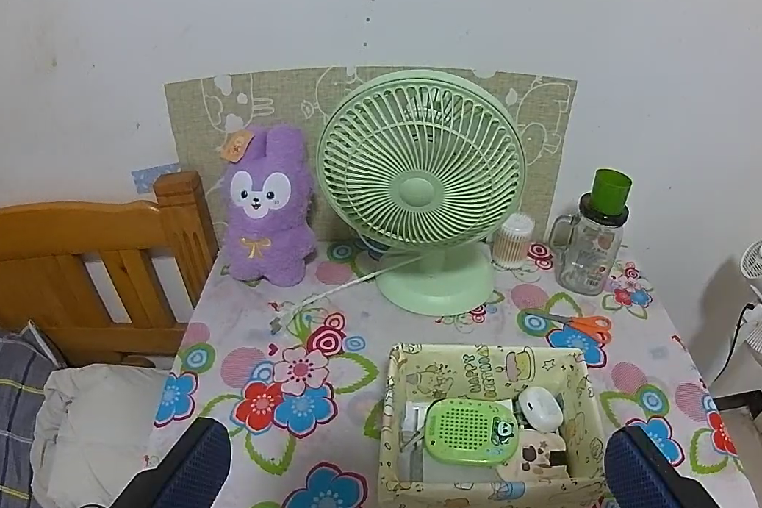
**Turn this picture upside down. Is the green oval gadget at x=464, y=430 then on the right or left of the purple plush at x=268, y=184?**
left

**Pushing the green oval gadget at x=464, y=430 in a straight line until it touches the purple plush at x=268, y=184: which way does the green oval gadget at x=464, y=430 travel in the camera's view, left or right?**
left

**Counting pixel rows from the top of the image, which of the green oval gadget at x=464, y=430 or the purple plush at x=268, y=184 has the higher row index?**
the green oval gadget

